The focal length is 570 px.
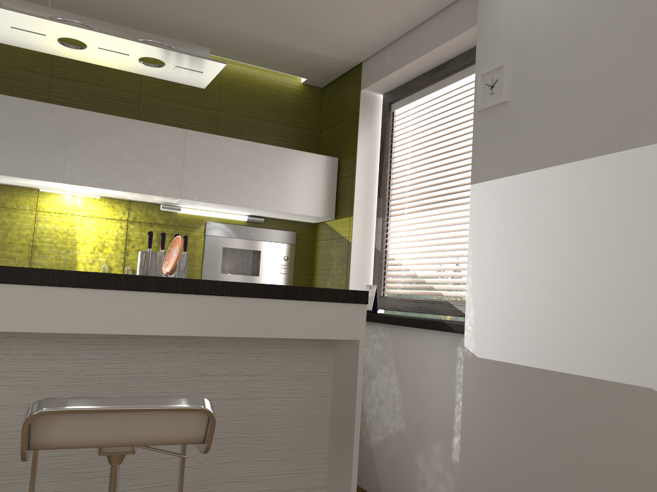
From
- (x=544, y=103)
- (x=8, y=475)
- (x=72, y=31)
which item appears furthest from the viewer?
(x=544, y=103)

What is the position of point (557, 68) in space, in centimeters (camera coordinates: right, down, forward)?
(88, -68, 218)

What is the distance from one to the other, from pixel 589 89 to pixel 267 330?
1450mm

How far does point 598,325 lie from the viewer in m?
1.92

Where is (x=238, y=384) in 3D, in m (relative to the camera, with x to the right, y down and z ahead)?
(-0.35, 0.54, 2.22)

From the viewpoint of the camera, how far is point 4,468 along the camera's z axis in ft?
6.06

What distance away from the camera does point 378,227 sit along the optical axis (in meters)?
3.73

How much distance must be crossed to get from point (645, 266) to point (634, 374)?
34 cm

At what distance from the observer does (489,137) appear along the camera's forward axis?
97.8 inches

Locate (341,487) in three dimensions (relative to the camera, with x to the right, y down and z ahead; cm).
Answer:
(5, 96, 227)

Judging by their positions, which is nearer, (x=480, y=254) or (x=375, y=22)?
(x=480, y=254)

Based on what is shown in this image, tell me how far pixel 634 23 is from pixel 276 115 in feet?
8.59

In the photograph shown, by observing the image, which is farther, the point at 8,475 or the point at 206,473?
the point at 206,473

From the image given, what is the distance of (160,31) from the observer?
3515mm

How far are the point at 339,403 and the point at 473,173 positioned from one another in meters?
1.17

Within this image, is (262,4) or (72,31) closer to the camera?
(72,31)

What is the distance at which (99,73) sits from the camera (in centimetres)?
357

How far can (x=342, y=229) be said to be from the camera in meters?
3.83

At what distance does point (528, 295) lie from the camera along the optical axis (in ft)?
7.24

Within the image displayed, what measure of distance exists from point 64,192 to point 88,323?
1.93m

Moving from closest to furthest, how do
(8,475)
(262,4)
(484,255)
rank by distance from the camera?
(8,475) → (484,255) → (262,4)

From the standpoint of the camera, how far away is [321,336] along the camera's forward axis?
2.17m

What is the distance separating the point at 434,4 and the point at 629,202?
165 cm
